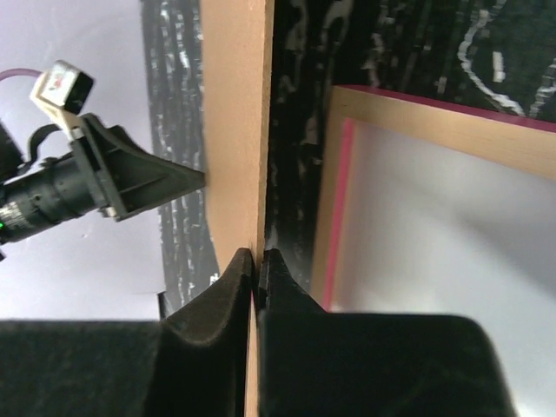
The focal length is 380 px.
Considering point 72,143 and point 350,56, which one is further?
point 72,143

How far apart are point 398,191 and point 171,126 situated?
39.3 cm

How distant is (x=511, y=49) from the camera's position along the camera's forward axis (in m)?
0.14

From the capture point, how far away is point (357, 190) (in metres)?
0.21

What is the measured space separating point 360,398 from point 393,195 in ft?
0.57

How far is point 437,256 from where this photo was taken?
179 millimetres

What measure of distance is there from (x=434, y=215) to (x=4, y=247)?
0.66 m

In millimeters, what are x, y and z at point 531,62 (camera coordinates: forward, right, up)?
(133, 90, 52)

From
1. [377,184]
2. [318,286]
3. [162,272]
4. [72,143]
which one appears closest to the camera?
[377,184]

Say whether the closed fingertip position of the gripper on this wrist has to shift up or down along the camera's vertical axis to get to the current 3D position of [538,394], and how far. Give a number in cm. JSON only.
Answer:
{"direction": "down", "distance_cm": 5.6}

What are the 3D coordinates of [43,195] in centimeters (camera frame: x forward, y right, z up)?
(33.9, -21.2, 1.2)

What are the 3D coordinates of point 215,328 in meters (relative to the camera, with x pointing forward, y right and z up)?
(0.071, -0.012, -0.023)

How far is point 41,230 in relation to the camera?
35.7 cm

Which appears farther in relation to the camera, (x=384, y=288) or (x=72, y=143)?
(x=72, y=143)

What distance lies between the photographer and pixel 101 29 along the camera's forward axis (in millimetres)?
543

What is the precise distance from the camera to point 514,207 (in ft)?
0.47

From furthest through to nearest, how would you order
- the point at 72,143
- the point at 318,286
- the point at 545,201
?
the point at 72,143 → the point at 318,286 → the point at 545,201

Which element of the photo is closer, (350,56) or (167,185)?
(350,56)

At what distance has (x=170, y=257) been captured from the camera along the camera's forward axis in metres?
0.66

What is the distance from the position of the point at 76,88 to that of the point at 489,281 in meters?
0.38

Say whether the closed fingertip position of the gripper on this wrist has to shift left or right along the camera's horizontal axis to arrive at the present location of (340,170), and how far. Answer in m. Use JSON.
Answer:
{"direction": "right", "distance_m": 0.042}

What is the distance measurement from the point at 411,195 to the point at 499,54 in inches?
2.75

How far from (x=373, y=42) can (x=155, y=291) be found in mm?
708

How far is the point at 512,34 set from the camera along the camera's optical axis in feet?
0.45

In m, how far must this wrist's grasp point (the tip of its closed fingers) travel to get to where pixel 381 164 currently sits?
0.09

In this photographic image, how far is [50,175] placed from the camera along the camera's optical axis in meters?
0.34

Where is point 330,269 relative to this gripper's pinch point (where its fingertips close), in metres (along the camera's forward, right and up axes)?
(0.088, 0.041, -0.020)
